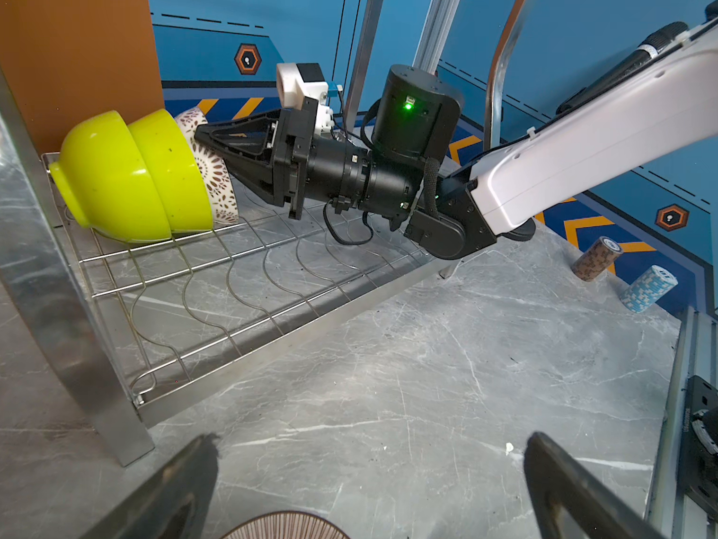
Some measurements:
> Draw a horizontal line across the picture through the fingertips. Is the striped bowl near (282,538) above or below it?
Below
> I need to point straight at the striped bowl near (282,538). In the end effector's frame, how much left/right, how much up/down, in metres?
0.053 m left; 0.126 m down
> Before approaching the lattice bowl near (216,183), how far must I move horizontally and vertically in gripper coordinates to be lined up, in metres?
0.145 m left; 0.022 m up
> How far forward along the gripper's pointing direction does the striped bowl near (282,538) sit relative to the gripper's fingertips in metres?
Roughly 0.037 m
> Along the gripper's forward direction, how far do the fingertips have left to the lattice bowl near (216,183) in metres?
Roughly 0.236 m
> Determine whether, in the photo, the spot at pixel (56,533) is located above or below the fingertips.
Below
